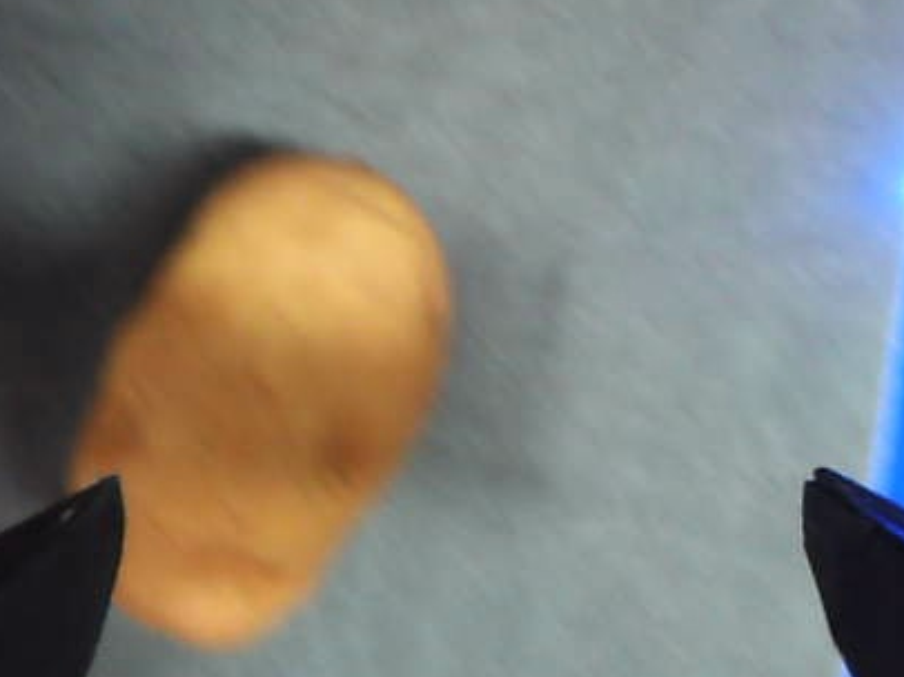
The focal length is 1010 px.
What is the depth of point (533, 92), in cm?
23.6
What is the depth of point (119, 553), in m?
0.130
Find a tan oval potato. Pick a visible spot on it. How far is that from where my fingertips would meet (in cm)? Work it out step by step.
Where the fingertips would meet: pixel (466, 508), depth ≈ 13.3 cm
Tan oval potato: pixel (274, 364), depth ≈ 17.8 cm
Ahead = object depth - fingertip depth = 17.8 - 13.3 = 4.5 cm
Right of the fingertips ≈ -3.4 cm
Down from the fingertips ≈ -1.6 cm
Total distance = sqrt(ahead^2 + right^2 + down^2) = sqrt(4.5^2 + (-3.4)^2 + (-1.6)^2) = 5.9 cm
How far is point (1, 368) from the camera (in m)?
0.225
